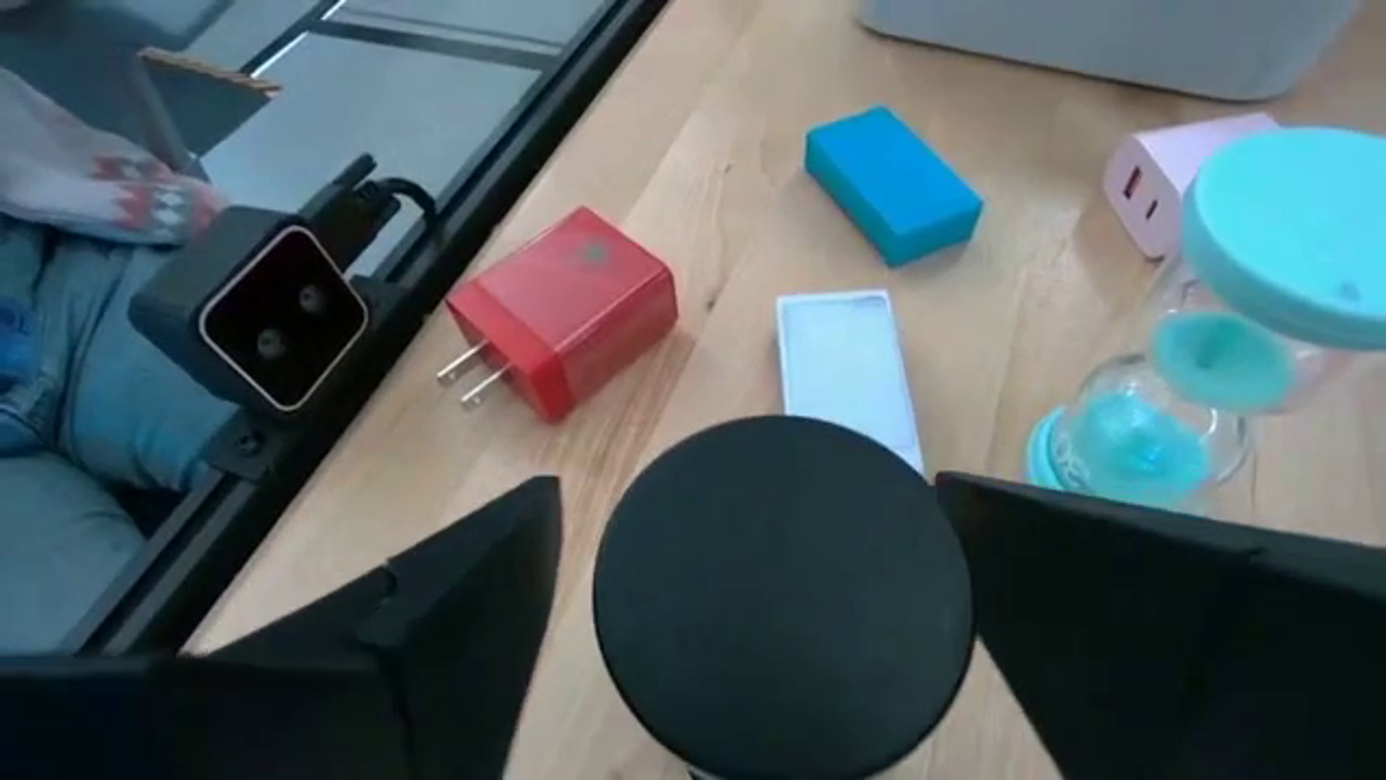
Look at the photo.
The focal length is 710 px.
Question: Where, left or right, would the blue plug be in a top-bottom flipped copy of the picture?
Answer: Right

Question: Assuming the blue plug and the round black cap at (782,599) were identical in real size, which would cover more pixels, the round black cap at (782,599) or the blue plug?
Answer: The round black cap

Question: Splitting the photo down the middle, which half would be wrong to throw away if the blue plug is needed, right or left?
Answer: Right

